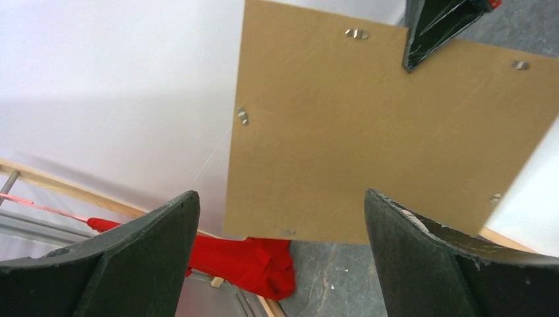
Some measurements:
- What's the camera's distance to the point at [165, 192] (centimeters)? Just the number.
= 71.4
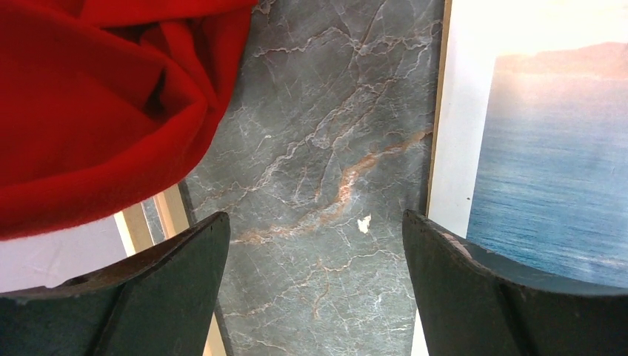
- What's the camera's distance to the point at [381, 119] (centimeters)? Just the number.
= 14.4
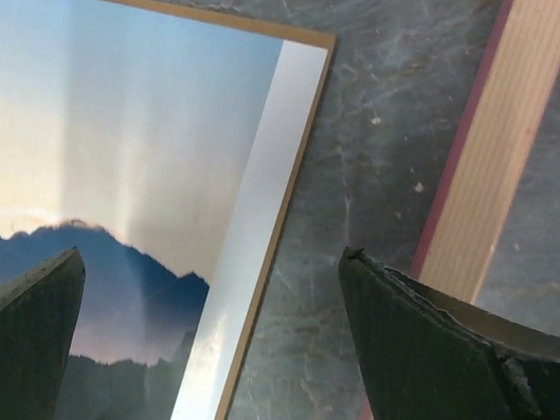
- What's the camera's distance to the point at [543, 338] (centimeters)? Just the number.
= 8.5
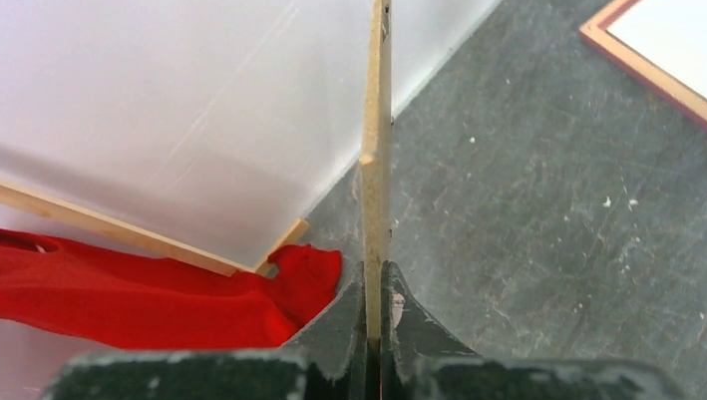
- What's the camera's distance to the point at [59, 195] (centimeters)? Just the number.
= 58.1
